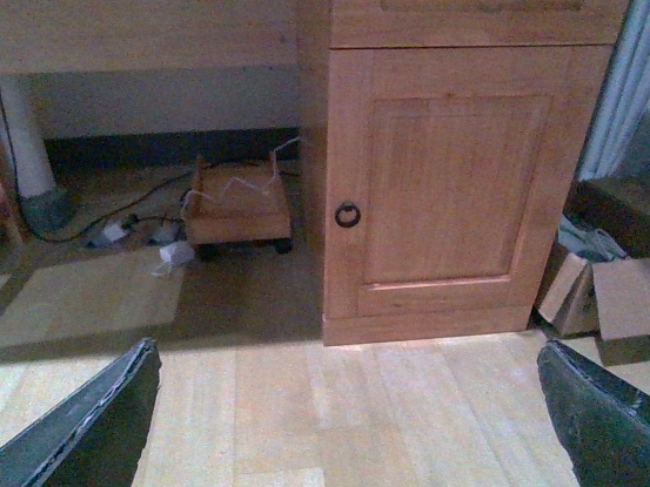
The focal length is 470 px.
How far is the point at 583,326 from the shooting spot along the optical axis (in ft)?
2.619

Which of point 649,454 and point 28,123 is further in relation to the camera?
point 28,123

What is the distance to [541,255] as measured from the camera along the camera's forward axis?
836mm

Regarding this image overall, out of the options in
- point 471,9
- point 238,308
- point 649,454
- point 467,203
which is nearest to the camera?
point 649,454

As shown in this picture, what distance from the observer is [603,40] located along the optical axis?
67.3 cm

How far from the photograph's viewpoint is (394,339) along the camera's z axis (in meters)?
0.869

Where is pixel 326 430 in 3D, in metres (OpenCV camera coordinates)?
(0.002, 0.295, 0.730)

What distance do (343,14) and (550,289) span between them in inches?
21.87

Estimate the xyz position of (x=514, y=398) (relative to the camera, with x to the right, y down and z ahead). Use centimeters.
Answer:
(32.2, 26.5, 80.2)

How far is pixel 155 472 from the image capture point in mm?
654

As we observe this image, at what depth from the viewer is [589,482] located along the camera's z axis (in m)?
0.084

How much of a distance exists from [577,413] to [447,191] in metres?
0.702

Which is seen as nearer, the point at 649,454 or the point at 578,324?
the point at 649,454

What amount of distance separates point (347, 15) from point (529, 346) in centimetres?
68.2

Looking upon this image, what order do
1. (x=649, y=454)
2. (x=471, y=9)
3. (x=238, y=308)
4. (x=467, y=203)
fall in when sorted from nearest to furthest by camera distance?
(x=649, y=454)
(x=471, y=9)
(x=467, y=203)
(x=238, y=308)

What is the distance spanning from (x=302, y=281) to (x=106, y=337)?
432 millimetres

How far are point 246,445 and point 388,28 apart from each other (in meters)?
0.632

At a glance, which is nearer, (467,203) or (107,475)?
(107,475)

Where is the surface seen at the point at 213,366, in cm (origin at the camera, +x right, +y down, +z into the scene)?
(-20.5, 22.6, 84.5)

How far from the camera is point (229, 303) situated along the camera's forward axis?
1011 mm

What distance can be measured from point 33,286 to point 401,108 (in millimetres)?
921

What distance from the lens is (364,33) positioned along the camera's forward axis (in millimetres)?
635

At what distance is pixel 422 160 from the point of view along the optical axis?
2.408ft
